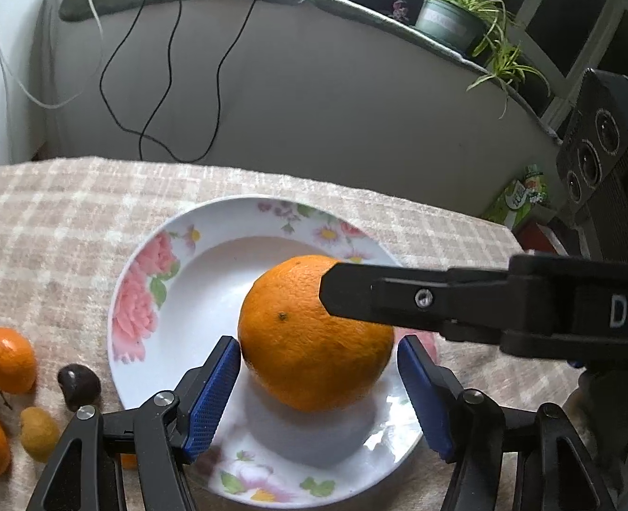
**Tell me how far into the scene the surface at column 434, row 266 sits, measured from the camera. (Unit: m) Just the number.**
0.262

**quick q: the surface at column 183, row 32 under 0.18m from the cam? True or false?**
false

